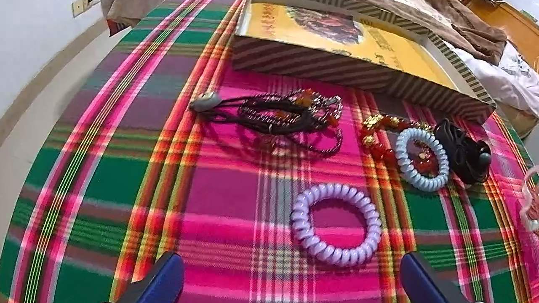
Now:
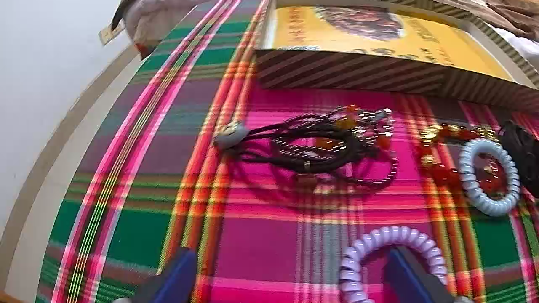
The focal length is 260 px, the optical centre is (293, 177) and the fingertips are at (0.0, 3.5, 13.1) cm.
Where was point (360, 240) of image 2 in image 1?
[309, 190]
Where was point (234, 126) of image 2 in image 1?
[210, 93]
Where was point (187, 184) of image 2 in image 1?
[164, 138]
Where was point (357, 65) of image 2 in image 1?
[317, 59]
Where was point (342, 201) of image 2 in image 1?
[294, 162]
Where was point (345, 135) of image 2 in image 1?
[302, 110]
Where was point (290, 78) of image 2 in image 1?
[259, 63]
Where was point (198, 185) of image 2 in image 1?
[174, 139]
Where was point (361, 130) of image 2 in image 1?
[314, 110]
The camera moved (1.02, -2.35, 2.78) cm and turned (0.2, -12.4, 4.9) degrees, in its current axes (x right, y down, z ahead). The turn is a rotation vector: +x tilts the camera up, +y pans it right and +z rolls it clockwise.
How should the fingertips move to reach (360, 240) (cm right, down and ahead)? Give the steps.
In image 1: (309, 190)
Lens distortion: small
With the camera's turn undone = (309, 190) rotated by (-0.2, 12.4, -4.9) degrees = (368, 187)
Shift in y = 187 − 240 = -53 px
Pixels from centre = 187 − 177 = 10 px
Depth = (focal length × move down − pixels from centre × move ahead) / shift = (260 × (-2.35) − 10 × 2.78) / (-53) = (-611 − 27.8) / (-53) = -638.8 / (-53) = 12.1 cm
Right of the camera ≈ 3.3 cm
Down from the camera ≈ 3.1 cm
Offset = (right, down, depth) − fingertips = (3.3, 3.1, 12.1) − (0.0, 3.5, 13.1) = (3.3, -0.4, -1.0) cm
Is that point where the fingertips would close? maybe
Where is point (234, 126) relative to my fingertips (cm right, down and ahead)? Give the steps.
In image 1: (210, 93)
Lens distortion: too large to triangulate
Depth ≈ 15.0 cm
Right of the camera ≈ -3.5 cm
Down from the camera ≈ -3.1 cm
Offset = (right, down, depth) − fingertips = (-3.5, -3.1, 15.0) − (0.0, 3.5, 13.1) = (-3.5, -6.6, 1.9) cm
Is that point where the fingertips would close? no
